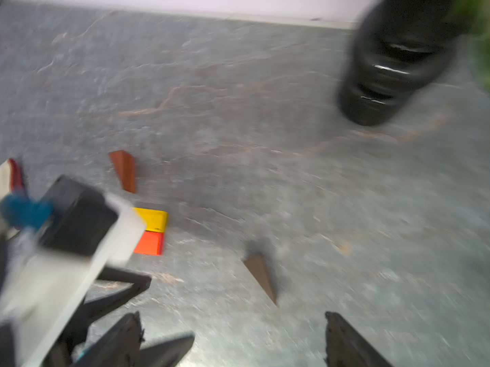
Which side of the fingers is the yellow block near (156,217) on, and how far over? Left: 0.108 meters.
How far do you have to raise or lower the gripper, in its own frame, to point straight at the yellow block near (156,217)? Down: 0.085 meters.
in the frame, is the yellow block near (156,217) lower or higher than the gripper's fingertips Higher.
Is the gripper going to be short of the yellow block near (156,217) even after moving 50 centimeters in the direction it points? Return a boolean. False
